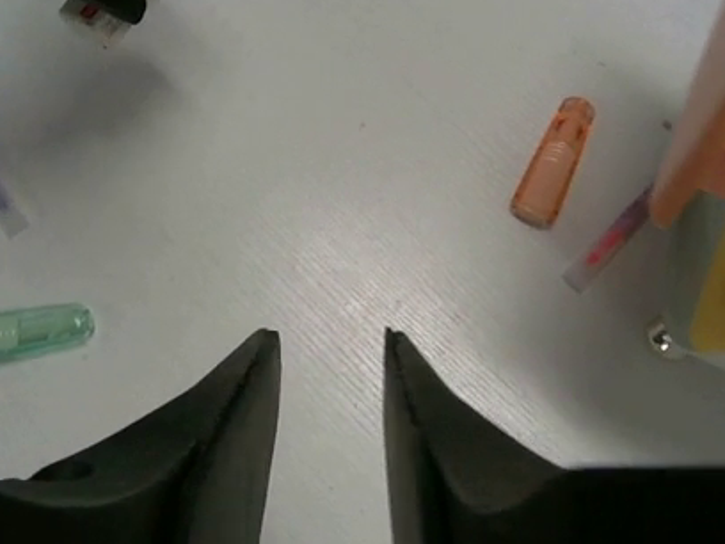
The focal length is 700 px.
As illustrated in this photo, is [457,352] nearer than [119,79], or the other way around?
[457,352]

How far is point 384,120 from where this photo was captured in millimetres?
424

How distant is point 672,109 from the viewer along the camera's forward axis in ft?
1.413

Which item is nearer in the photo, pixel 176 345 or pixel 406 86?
pixel 176 345

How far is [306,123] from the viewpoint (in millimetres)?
422

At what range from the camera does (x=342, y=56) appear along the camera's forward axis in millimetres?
438

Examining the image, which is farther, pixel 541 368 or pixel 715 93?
pixel 541 368

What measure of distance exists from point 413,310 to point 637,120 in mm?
186

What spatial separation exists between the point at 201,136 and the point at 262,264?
90 millimetres

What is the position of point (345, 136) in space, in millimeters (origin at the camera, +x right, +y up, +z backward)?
(-10, 82, -420)

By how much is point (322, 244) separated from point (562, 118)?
16.4 centimetres

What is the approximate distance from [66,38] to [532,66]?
0.295 m

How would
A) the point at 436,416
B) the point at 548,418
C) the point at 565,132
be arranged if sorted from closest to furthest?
the point at 436,416
the point at 548,418
the point at 565,132

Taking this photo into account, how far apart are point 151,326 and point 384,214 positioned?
0.145 m

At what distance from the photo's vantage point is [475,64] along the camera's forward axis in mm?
437

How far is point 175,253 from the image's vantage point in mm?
395

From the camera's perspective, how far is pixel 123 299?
0.386 metres

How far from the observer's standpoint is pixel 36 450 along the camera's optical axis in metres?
0.360

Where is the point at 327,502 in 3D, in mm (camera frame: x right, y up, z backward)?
(-18, -118, -356)

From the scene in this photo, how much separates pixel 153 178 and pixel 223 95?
68 millimetres

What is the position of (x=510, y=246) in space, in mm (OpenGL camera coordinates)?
(85, 15, -401)

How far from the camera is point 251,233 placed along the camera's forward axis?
0.400m

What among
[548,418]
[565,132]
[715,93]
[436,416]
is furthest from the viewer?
[565,132]
